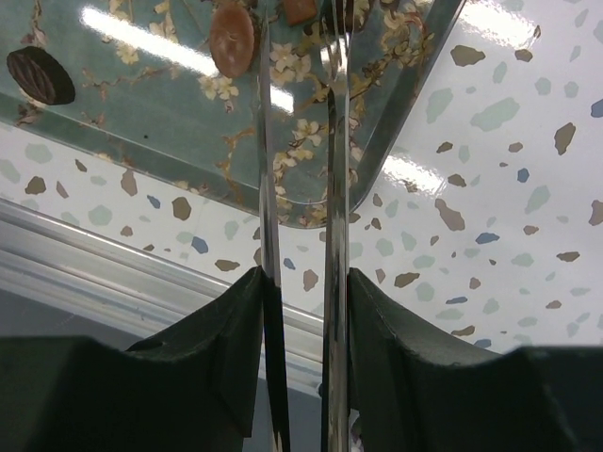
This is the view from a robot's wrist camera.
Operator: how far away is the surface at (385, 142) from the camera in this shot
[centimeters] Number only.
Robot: 22.4
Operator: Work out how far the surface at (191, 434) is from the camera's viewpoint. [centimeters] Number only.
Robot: 6.2
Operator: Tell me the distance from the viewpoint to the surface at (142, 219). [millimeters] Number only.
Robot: 280
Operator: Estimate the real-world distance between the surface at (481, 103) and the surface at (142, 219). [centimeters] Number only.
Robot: 24.7
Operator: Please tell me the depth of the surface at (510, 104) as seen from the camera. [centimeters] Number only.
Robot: 22.1
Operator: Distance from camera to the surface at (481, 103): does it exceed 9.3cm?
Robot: Yes.
